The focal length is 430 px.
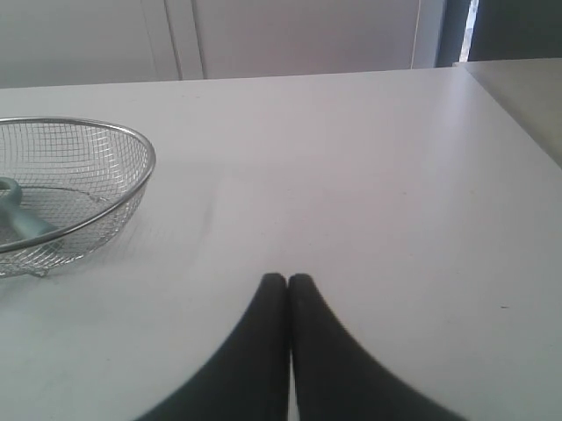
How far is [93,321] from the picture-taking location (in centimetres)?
32.0

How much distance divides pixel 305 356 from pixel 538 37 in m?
1.016

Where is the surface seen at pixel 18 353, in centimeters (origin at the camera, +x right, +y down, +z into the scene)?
(-18.0, 11.2, 29.9)

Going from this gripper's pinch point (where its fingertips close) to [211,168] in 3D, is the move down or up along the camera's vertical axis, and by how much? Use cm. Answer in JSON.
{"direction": "up", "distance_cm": 5.8}

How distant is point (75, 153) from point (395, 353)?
0.384 meters

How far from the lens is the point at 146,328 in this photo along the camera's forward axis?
12.31 inches

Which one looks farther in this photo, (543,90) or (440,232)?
(543,90)

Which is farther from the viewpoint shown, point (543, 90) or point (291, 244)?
point (543, 90)

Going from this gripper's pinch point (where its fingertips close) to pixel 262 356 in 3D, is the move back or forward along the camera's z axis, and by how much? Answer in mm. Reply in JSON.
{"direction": "back", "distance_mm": 42}

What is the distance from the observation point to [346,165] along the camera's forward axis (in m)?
0.485

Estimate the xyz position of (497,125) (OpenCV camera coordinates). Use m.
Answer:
(0.270, -0.081, 0.545)

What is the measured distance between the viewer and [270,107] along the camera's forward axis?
0.627m

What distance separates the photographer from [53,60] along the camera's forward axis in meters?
1.020

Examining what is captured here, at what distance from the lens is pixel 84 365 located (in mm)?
290

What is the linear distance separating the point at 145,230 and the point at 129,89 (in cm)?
39.5

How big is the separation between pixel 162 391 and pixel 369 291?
0.161 meters

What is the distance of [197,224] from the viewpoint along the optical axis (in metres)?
0.408

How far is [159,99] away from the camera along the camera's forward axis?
675 millimetres

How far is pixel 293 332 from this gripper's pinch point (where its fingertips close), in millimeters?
29

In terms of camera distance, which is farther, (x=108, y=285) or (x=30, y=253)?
(x=108, y=285)

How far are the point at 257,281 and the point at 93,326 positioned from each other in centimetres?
12.3

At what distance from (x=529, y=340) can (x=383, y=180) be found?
0.681 feet

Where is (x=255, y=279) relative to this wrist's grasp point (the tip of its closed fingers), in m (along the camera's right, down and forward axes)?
(-0.022, 0.038, 0.227)

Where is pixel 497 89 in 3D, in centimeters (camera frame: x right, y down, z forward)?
(31.7, -14.7, 63.8)

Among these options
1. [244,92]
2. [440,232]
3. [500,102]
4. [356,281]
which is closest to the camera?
[356,281]

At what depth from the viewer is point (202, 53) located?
39.68 inches

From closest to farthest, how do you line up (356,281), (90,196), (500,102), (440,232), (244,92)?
(356,281) → (440,232) → (90,196) → (500,102) → (244,92)
